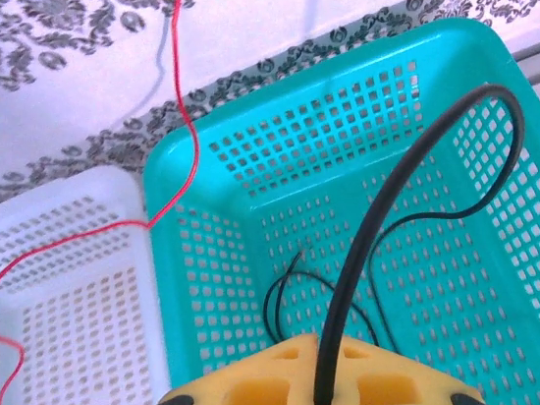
1. How far forward, along the gripper's axis, is the white basket near (79, 302) from the tips of the jaws?
approx. 23.3 cm
2. how far sideways is the white basket near (79, 302) from the tool tip
23.2 cm to the left
3. lateral delta fingertips to the teal basket near (504, 297)
14.3 cm to the right
4. If the gripper moves 40 cm in the direction it points, is it still short of the teal basket near (504, 297), or not?
no
